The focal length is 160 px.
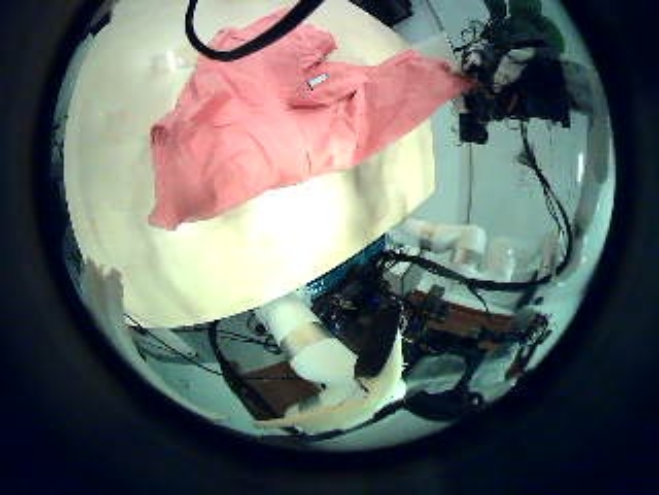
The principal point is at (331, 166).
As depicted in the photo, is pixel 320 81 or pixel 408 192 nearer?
pixel 320 81

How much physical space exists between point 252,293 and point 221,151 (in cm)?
24.8

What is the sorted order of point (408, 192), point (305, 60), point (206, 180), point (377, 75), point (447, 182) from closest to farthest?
point (206, 180)
point (305, 60)
point (377, 75)
point (408, 192)
point (447, 182)

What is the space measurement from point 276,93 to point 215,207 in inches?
7.14

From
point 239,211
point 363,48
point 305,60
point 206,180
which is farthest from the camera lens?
point 363,48

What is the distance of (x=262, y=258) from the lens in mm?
226

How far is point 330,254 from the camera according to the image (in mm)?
311

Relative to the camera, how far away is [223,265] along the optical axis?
18.6 centimetres

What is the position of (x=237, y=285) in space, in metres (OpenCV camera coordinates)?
(-0.159, 0.200, 0.194)

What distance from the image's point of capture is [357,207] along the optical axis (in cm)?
36.0

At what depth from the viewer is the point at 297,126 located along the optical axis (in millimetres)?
238

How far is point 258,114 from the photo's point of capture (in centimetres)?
19.7

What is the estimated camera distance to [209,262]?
17.2 cm

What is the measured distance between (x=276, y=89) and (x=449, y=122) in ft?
3.901

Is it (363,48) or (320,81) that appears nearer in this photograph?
(320,81)

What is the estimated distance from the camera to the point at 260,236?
22.7cm

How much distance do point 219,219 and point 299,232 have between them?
13.9 centimetres

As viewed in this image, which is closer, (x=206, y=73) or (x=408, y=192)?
(x=206, y=73)

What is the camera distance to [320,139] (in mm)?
257

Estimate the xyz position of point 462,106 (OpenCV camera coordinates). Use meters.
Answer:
(0.238, -0.111, 0.218)

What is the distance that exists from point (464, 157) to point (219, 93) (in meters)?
1.309

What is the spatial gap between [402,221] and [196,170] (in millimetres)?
566

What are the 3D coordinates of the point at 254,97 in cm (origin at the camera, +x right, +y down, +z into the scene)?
(-10.9, -9.7, 19.3)
